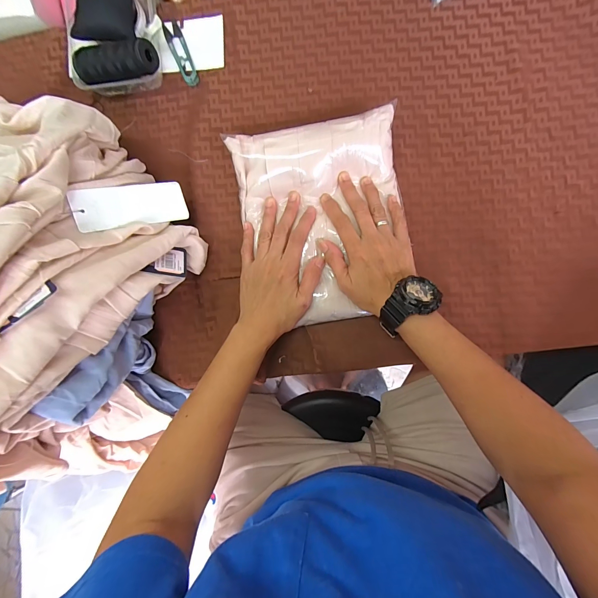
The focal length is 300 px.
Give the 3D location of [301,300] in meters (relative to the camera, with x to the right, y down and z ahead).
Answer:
(0.003, 0.002, 0.369)

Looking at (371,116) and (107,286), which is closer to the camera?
(107,286)

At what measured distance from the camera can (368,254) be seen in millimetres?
359

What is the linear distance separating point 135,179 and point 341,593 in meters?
0.452

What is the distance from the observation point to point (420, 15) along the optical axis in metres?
0.412

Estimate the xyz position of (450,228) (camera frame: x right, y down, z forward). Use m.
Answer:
(0.201, -0.093, 0.400)

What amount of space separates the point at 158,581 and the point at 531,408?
0.345 meters

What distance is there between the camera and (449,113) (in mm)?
404

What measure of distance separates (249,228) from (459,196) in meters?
0.282

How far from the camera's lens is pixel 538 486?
0.886 ft

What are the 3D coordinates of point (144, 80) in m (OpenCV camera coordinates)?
(-0.220, -0.312, 0.432)

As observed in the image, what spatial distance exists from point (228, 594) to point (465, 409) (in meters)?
0.255

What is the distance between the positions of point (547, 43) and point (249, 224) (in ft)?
1.506

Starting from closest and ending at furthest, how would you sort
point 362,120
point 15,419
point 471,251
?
point 15,419 → point 362,120 → point 471,251

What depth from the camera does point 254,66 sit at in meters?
0.426

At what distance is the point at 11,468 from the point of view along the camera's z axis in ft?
0.907

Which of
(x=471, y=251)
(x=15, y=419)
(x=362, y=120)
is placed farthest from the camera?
(x=471, y=251)

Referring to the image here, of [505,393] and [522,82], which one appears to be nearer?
[505,393]

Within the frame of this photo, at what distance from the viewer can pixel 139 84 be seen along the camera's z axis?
433mm

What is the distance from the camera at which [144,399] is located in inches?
15.47

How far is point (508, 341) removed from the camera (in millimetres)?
386

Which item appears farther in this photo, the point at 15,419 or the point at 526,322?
the point at 526,322

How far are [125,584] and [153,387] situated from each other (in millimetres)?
213
